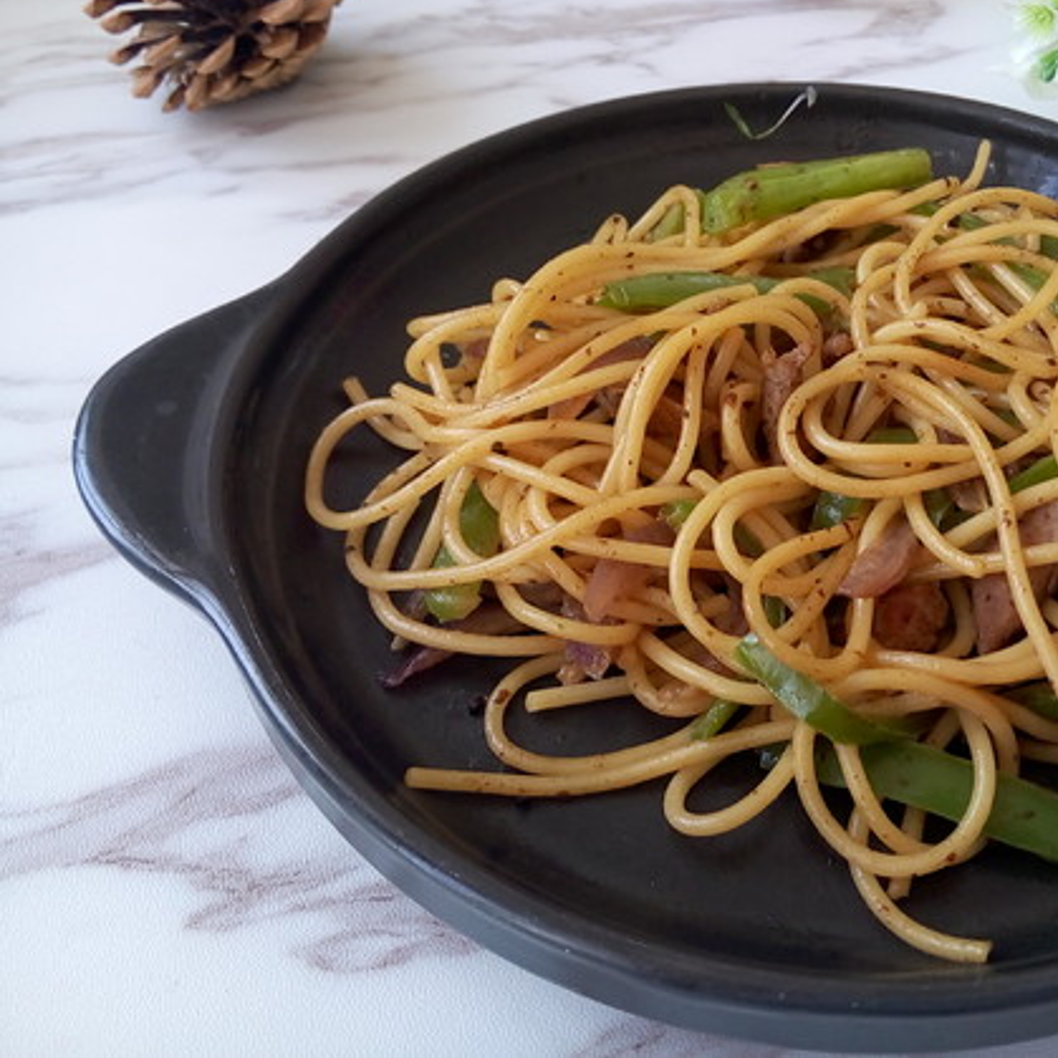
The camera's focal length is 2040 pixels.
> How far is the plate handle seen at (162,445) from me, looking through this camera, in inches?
14.9 inches
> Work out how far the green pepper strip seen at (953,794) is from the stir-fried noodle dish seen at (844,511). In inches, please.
2.3 inches
